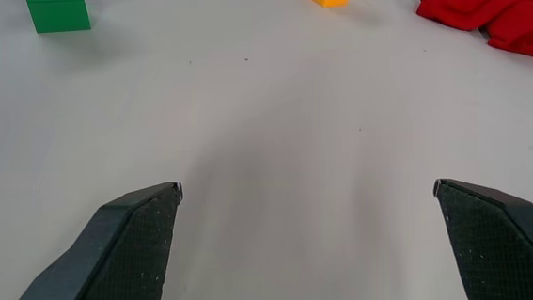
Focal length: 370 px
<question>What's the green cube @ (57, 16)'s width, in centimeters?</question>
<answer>I'd put it at 1.8 cm.</answer>
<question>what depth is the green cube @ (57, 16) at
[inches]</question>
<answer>It's 8.7 in away.</answer>
